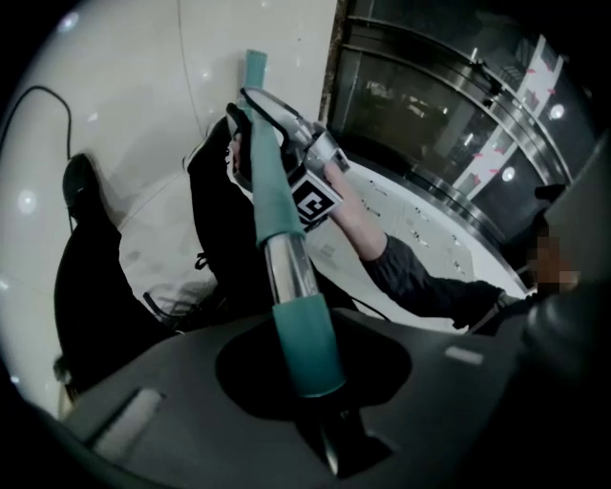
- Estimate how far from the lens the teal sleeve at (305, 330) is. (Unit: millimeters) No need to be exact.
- ~67 mm
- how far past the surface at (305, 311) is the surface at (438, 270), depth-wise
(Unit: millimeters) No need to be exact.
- ~641 mm
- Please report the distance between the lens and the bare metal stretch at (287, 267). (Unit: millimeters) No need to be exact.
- ~80 mm
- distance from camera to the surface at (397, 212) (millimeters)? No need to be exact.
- ~899 mm
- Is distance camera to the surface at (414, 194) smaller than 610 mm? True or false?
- false
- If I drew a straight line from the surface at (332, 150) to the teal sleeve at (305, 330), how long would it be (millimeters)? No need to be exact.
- ~204 mm
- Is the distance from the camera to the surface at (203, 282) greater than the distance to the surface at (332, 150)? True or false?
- true
